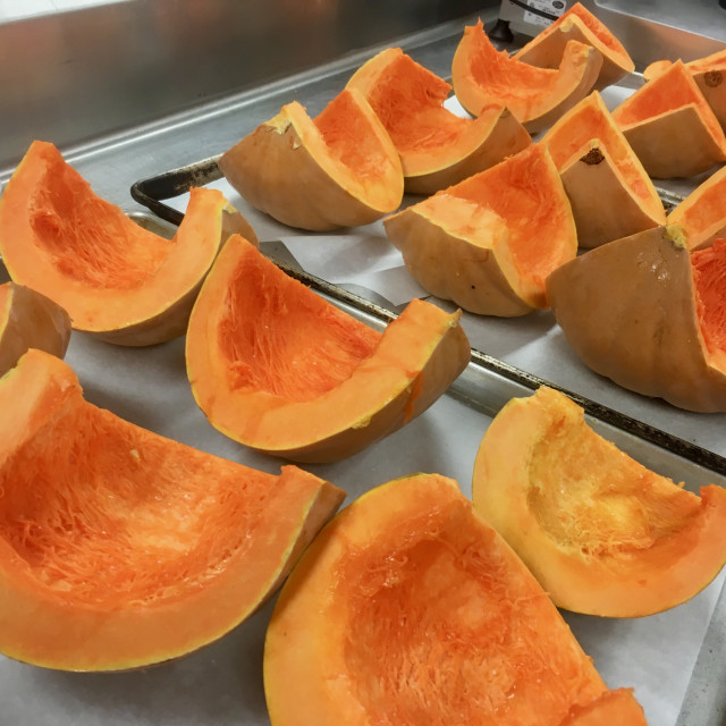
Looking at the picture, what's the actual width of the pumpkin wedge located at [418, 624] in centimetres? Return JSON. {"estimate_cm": 13.0}
